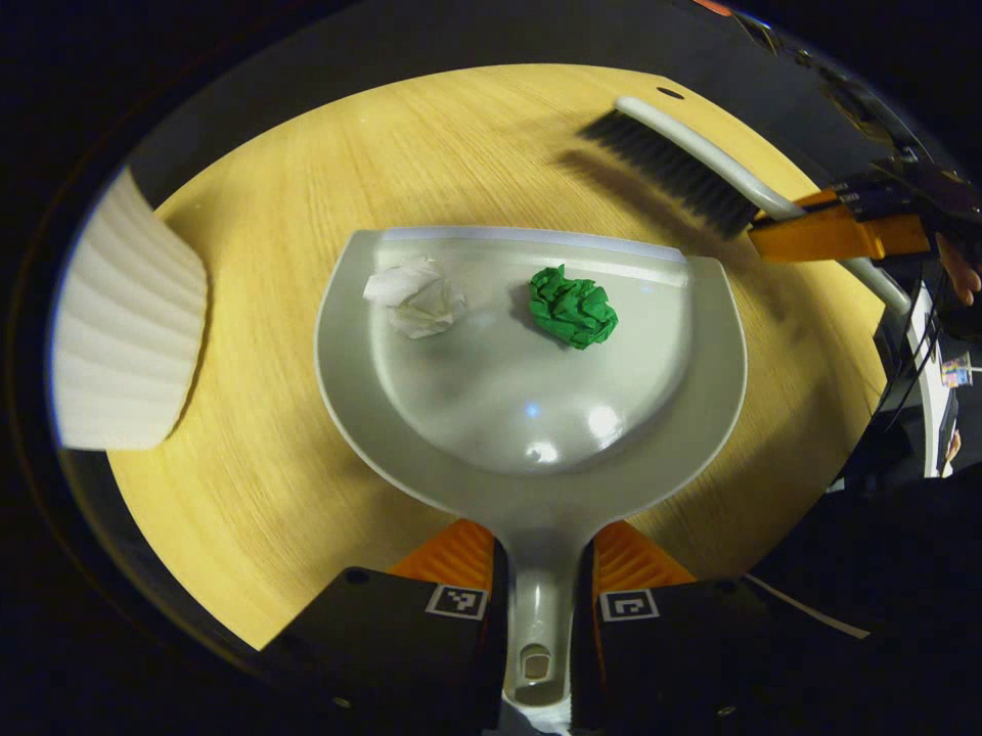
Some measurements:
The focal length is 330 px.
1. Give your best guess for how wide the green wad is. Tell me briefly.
Maybe 1.9 inches.
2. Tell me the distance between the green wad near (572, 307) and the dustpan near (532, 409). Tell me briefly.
Close to 2.3 inches.
